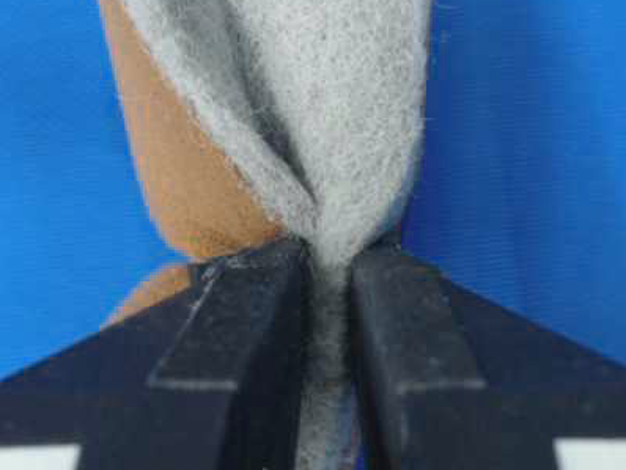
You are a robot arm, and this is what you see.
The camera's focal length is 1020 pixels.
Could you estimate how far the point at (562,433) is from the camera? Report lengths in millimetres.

77 millimetres

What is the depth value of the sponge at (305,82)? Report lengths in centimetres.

16 centimetres

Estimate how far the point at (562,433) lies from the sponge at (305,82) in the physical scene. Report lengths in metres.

0.09 metres

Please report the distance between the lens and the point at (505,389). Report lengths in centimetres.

8 centimetres

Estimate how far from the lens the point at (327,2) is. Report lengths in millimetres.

158 millimetres

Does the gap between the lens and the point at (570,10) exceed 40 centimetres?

no

